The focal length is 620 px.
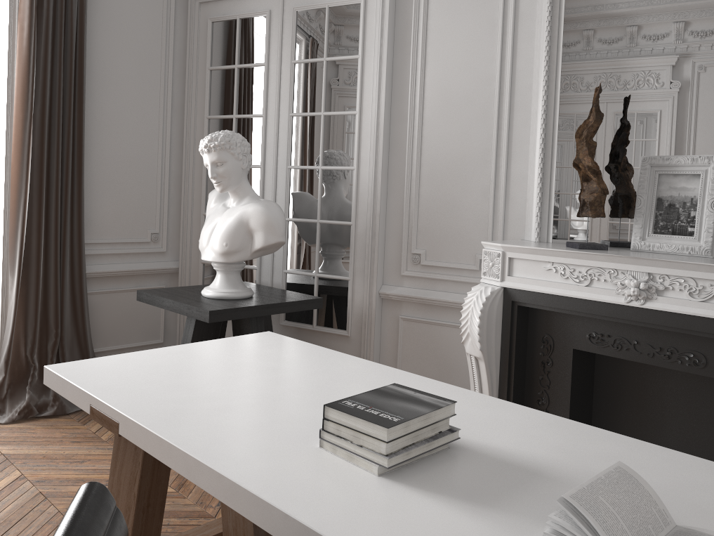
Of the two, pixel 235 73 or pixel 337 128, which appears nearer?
pixel 337 128

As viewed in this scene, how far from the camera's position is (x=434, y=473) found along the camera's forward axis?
1360mm

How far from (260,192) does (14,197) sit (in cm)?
143

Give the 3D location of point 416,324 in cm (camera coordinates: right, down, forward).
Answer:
(35, 32, 364)

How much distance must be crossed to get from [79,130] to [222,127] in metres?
0.89

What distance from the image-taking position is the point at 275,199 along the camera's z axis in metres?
3.99

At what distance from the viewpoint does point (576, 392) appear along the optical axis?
114 inches

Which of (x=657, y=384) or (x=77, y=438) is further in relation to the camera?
(x=77, y=438)

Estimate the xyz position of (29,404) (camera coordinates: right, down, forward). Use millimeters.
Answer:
(-1844, 762, 3561)

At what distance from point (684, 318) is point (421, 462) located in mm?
1490

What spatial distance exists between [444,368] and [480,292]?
782 mm

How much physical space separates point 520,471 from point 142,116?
11.9ft

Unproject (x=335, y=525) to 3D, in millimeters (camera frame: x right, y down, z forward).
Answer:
(-37, 450, 1133)

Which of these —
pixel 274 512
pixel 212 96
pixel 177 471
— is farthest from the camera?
pixel 212 96

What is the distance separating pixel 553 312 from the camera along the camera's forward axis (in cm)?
289

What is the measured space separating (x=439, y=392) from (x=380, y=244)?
1816mm

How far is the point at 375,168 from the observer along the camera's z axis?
361 cm

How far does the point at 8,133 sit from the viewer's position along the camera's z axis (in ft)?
11.8

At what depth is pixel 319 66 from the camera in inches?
148

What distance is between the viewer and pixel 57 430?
344 centimetres

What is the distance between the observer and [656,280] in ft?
8.07

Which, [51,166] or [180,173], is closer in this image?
[51,166]

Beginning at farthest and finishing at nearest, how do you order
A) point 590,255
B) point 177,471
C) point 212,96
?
point 212,96 > point 590,255 > point 177,471
